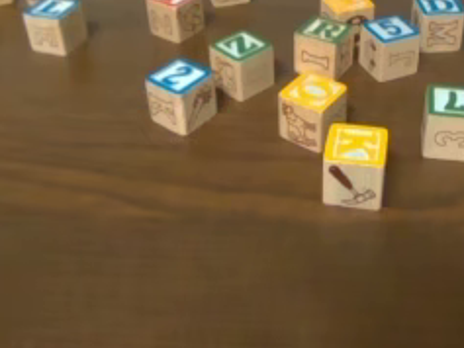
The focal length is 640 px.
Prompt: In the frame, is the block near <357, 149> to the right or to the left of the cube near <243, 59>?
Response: Right.

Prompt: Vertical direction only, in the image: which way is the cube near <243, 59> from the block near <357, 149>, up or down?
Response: Up.

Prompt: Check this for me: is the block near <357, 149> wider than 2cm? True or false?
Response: True.

